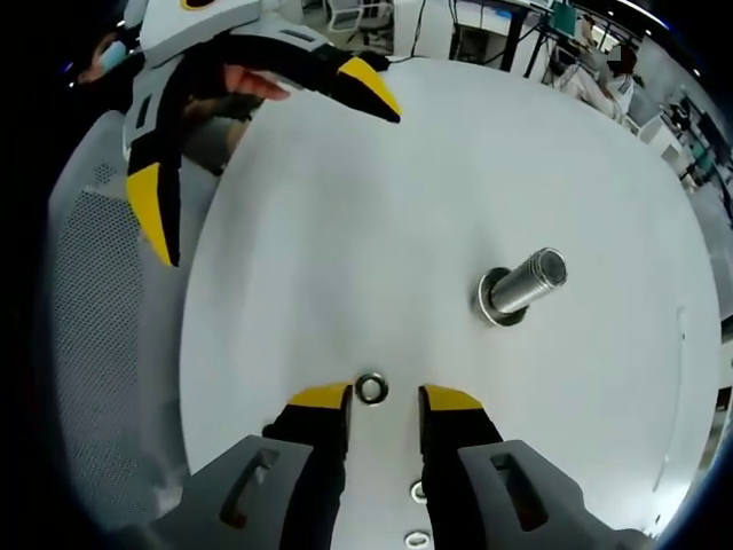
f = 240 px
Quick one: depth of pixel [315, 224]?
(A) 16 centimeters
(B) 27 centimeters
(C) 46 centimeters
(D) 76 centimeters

(A) 16 centimeters

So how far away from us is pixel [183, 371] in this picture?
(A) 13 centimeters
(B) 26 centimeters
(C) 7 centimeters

(A) 13 centimeters

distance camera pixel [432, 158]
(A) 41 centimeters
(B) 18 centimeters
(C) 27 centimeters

(B) 18 centimeters

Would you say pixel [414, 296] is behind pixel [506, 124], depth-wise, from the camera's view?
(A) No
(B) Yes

(A) No

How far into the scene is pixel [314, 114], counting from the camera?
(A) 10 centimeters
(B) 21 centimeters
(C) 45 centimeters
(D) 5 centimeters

(B) 21 centimeters

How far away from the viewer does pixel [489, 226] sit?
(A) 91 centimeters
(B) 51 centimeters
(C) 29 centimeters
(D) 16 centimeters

(D) 16 centimeters

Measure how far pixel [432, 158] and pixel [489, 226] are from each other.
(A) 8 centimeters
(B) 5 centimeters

(A) 8 centimeters

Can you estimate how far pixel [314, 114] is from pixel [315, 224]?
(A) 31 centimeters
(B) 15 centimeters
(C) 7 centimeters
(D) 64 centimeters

(B) 15 centimeters

